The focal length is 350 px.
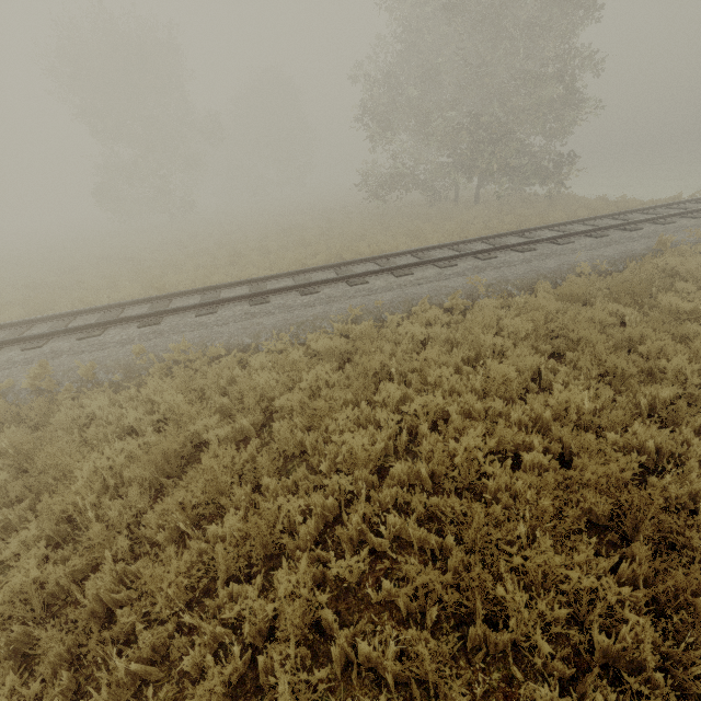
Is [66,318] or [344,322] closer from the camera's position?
[344,322]

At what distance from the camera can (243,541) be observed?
158 inches

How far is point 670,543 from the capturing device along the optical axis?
354cm

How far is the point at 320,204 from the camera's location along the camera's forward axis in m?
34.1

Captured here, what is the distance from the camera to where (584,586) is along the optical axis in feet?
9.43

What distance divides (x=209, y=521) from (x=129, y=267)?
16.8 meters

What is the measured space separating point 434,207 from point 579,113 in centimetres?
867

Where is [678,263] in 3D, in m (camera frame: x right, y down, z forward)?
(8.25, -2.19, 8.81)

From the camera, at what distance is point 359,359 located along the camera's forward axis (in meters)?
6.42

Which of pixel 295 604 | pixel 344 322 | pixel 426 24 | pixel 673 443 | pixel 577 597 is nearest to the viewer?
pixel 295 604

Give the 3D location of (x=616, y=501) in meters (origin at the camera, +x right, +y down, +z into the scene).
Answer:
(2.89, 1.64, 3.81)

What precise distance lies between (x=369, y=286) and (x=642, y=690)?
335 inches

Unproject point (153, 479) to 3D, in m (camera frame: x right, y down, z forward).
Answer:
(-2.71, 1.77, 4.83)

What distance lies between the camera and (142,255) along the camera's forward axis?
1912 cm

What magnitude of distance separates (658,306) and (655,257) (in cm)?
237

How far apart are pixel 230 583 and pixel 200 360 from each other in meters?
4.86

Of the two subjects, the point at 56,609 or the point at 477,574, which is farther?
the point at 56,609

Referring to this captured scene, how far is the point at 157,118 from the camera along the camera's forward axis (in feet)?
93.5

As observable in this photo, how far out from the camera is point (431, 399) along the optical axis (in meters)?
5.04

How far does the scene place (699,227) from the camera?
38.3 feet

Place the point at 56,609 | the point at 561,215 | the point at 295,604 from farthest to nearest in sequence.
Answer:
the point at 561,215
the point at 56,609
the point at 295,604

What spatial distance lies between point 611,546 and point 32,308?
1652cm

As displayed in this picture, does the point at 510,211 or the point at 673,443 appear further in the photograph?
the point at 510,211
